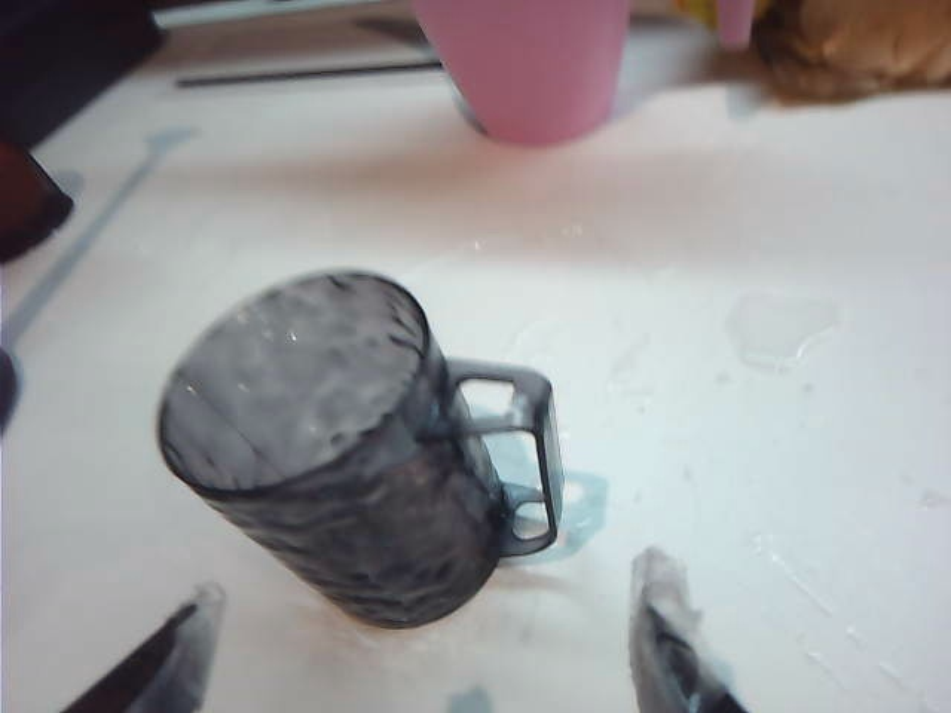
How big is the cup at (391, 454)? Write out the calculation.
Actual size ≈ 12.4 cm
Endpoints: (216, 323), (524, 553)
Size in pixels = √((524 - 216)² + (553 - 323)²) = 384 px
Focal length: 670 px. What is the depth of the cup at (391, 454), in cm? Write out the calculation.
Depth = focal length · actual size / size in pixels = 670 · 12.4 / 384 = 21.6 cm
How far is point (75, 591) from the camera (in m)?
0.270
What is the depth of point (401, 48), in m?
0.545
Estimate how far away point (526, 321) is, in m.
0.305
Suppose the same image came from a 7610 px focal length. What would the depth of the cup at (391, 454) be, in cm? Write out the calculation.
Depth = focal length · actual size / size in pixels = 7610 · 12.4 / 384 = 245.7 cm
